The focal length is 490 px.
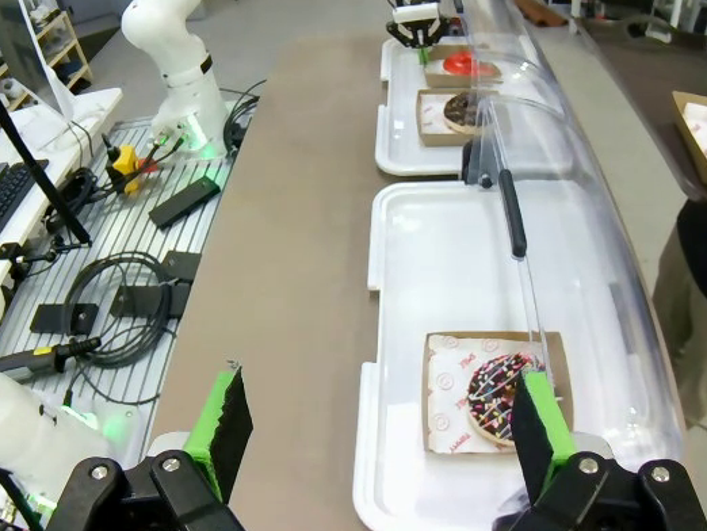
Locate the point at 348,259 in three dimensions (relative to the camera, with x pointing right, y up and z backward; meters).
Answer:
(-0.006, 0.008, -0.634)

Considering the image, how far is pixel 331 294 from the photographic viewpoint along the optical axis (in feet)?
1.974

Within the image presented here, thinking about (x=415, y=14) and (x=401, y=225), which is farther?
(x=415, y=14)

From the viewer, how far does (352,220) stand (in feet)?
2.227

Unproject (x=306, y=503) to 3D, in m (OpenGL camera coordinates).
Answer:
(-0.046, -0.234, -0.443)

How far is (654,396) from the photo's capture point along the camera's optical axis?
1.420 ft

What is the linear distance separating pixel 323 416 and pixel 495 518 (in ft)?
0.675

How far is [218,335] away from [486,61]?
0.485 metres

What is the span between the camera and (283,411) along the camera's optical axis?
510 millimetres

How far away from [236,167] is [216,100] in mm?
347

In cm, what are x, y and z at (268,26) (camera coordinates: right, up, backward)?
(-60.9, 171.4, -320.4)

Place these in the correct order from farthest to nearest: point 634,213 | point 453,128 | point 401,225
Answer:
point 634,213 → point 453,128 → point 401,225

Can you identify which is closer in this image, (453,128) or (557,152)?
(557,152)

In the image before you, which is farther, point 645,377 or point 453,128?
point 453,128

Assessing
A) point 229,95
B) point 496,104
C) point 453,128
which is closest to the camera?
point 496,104

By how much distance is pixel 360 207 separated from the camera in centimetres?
69.2

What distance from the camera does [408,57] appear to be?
0.942 m

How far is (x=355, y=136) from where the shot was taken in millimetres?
802

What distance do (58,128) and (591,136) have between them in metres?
2.173

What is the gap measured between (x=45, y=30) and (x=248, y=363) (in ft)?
10.706

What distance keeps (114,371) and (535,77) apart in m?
0.776

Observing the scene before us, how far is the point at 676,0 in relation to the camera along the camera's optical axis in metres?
2.284

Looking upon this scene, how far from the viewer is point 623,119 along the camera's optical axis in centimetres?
216.0
